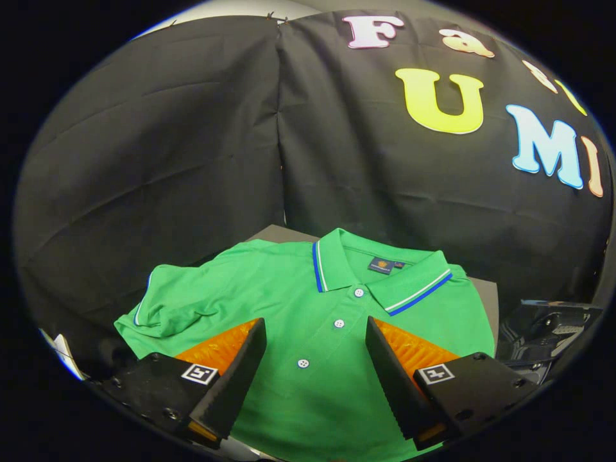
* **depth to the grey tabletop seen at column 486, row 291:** 18.3 centimetres
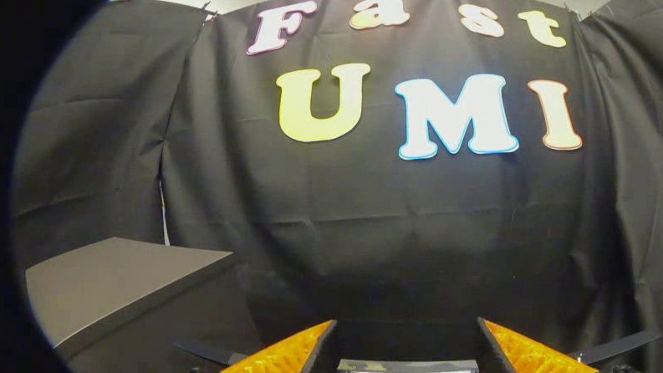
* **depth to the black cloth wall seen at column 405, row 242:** 76.3 centimetres
